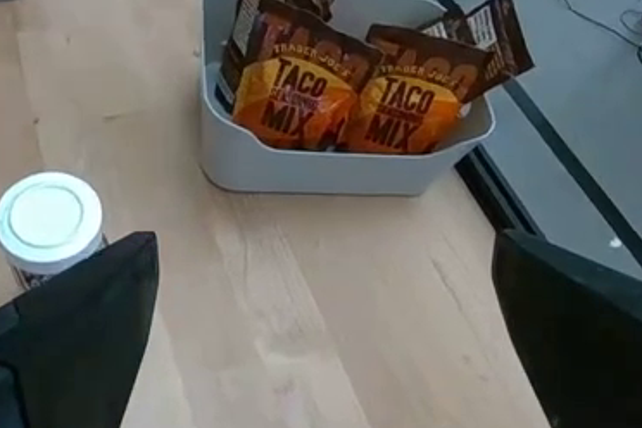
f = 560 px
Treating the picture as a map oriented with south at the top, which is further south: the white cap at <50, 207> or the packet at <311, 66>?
The packet
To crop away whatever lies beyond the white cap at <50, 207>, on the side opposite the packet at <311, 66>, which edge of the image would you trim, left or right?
Left
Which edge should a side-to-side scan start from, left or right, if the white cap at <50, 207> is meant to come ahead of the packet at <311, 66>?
Left
